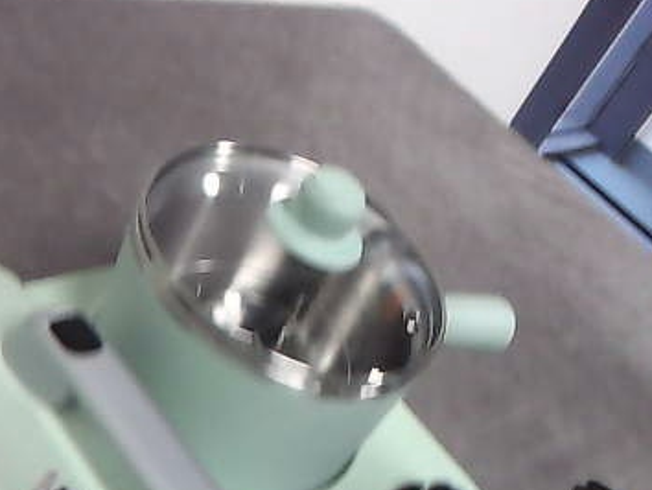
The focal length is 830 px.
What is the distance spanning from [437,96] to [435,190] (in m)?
0.228

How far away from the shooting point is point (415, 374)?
377mm

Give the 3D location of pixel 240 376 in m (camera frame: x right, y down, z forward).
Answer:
(-0.035, 0.054, 0.338)

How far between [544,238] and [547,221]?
4.2 centimetres

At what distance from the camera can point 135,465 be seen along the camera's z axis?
29.9 centimetres

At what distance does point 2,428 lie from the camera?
1.062 feet

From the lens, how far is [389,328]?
1.291ft

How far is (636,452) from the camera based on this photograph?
0.659m

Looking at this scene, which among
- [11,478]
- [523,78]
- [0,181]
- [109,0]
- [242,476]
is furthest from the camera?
[523,78]

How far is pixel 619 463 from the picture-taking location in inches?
25.17

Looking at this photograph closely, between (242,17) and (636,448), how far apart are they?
0.610 m

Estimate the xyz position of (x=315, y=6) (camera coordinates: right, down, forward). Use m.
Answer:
(-0.013, -0.298, 1.079)

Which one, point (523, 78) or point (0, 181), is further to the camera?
point (523, 78)

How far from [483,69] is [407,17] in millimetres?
322

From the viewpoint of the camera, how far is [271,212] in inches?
15.06

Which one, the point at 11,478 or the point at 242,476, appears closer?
the point at 11,478

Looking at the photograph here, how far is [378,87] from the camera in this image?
976 millimetres
